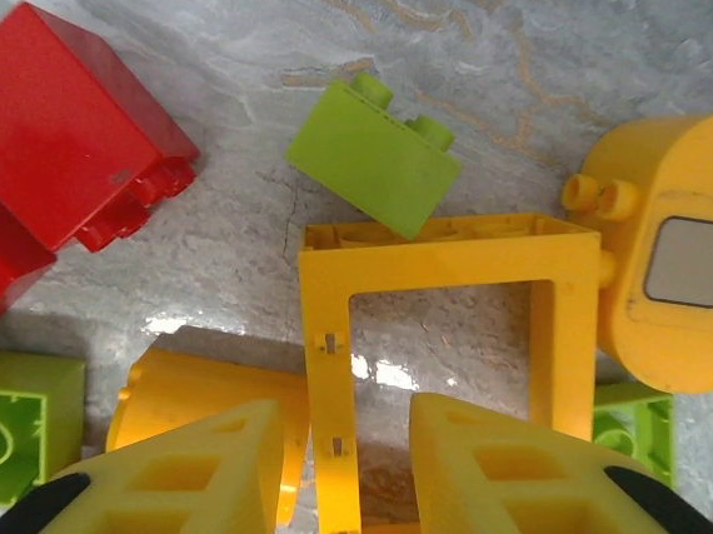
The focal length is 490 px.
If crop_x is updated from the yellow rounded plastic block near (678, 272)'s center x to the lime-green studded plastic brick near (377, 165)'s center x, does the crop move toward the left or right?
Left.
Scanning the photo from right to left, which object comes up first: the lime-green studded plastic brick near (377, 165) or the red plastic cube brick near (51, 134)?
The lime-green studded plastic brick.
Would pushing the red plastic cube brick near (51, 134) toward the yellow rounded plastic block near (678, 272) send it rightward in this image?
Yes.
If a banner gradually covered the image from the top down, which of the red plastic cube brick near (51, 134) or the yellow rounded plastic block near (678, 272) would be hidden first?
The red plastic cube brick.
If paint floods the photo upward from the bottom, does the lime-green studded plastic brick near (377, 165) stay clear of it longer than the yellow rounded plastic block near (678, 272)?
Yes.
